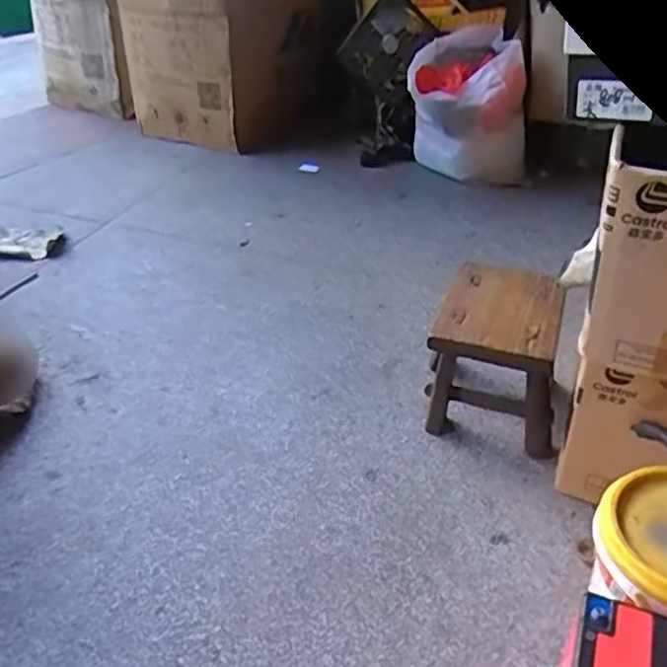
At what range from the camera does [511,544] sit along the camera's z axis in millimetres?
852

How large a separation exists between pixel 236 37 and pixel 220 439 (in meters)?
1.29

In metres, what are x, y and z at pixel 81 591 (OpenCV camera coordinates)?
(-0.299, 0.306, 0.791)

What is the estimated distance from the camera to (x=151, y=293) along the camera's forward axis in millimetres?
1336

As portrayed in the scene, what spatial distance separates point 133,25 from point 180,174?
0.56m

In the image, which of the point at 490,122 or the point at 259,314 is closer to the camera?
the point at 259,314

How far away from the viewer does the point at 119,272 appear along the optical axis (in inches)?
54.65

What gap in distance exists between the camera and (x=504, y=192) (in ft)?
5.73

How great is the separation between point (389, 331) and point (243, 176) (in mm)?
819

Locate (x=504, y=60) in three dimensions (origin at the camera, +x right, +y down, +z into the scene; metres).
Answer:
(0.416, -0.662, 1.618)

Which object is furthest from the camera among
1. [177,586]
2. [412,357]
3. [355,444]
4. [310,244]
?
[310,244]

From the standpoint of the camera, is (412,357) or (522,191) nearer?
(412,357)

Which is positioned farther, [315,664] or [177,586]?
[177,586]

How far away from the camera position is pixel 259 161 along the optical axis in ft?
6.41

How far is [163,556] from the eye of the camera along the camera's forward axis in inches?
32.72

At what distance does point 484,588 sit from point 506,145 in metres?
1.22

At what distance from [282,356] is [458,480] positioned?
386 mm

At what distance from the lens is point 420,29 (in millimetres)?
1742

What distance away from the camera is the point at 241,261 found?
4.727 feet

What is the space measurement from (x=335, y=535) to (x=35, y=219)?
1099 millimetres

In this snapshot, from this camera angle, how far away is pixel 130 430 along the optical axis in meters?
1.01

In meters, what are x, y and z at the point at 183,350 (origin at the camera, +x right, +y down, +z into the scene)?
(-0.268, 0.031, 1.186)

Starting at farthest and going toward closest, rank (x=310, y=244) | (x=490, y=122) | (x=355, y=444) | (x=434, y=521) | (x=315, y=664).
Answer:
(x=490, y=122)
(x=310, y=244)
(x=355, y=444)
(x=434, y=521)
(x=315, y=664)
